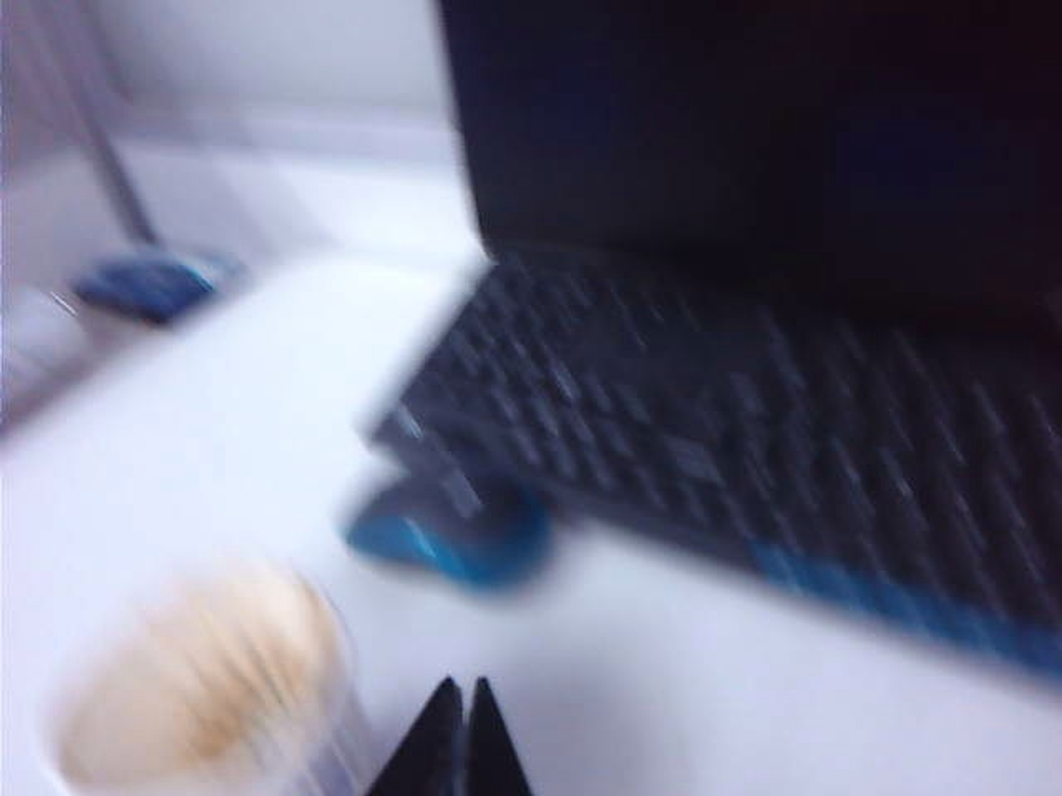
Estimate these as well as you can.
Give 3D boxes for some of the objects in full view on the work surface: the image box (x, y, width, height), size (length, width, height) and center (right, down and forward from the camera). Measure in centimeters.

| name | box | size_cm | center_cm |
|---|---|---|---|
| blue and black mouse | [345, 468, 203, 119] | [8.4, 4.2, 4.0] | [-3.6, 6.2, 32.0] |

